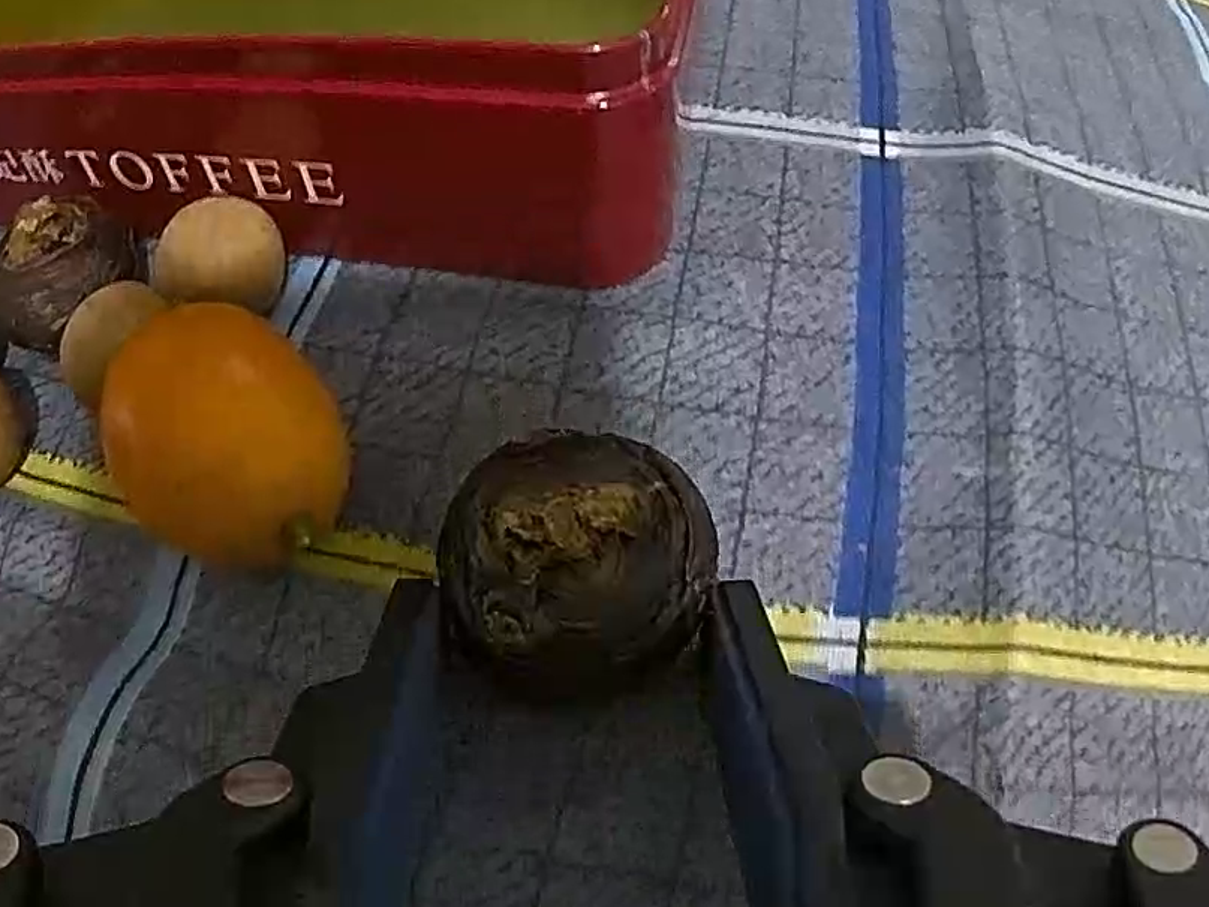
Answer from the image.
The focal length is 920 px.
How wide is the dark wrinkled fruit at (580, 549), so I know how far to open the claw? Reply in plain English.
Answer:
The physical width of the dark wrinkled fruit at (580, 549) comes out to 35 mm.
